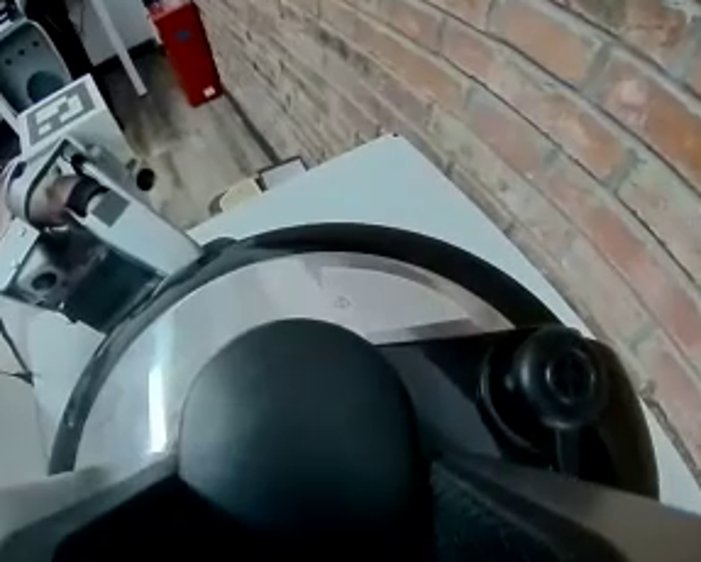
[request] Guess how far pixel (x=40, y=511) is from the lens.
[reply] 0.053 metres
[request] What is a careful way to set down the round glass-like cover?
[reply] Lower it gently and level
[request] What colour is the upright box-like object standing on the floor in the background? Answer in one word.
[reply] Red
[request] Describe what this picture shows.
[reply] A close-up view of a round, dark-rimmed lid with black fittings on a pale surface beside a brick wall, with a robotic gripper at the left.
